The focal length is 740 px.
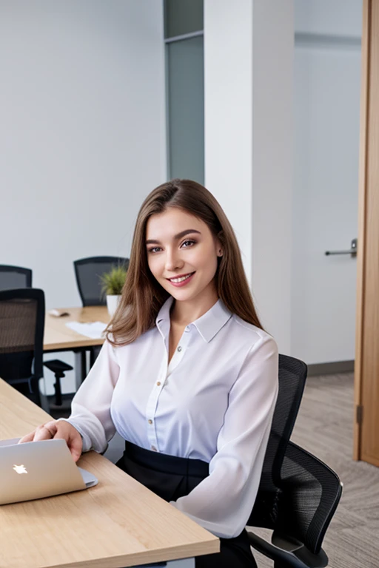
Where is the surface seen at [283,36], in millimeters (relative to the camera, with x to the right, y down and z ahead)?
(608, -1608, 4781)

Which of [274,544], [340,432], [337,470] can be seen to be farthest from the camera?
[340,432]

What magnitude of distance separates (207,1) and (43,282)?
8.33ft

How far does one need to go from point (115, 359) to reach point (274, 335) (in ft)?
10.4

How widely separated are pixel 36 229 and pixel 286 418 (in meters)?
4.44

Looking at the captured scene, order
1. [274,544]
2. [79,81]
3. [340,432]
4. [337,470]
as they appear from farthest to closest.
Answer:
[79,81] > [340,432] > [337,470] > [274,544]

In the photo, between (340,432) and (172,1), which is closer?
(340,432)

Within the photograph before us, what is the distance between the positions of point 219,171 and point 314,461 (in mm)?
3474

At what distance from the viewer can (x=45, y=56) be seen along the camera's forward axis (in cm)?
592

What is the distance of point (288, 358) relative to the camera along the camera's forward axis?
1.95 metres

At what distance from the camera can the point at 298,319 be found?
5.96 m

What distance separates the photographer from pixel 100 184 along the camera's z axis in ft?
20.4

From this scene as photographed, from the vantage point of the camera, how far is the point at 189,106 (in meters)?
6.32

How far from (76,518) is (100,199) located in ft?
16.5

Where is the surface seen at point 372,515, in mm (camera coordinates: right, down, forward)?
(821, 1040, 3299)

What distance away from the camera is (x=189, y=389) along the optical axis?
1725mm

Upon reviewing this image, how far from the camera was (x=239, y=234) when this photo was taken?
488 cm

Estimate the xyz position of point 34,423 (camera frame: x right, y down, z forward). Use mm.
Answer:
(-426, 383, 2021)

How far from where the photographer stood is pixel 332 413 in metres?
4.95

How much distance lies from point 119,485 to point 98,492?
0.19 ft

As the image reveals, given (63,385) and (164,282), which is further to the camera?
(63,385)

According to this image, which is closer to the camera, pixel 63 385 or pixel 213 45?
pixel 213 45

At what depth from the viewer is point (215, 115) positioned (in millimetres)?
5062
